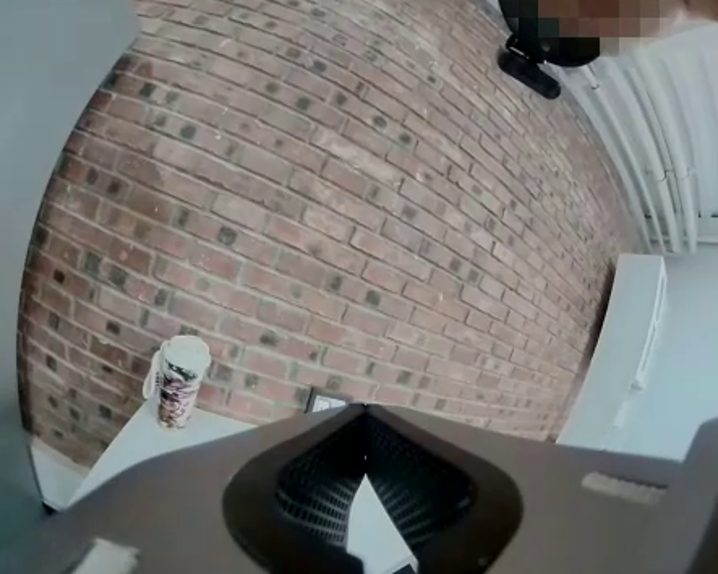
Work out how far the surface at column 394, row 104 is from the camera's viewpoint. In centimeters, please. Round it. Around 53 centimetres.
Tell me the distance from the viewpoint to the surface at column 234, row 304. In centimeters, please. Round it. Estimated at 48 centimetres.
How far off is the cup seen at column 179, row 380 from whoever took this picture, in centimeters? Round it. Looks like 36 centimetres.
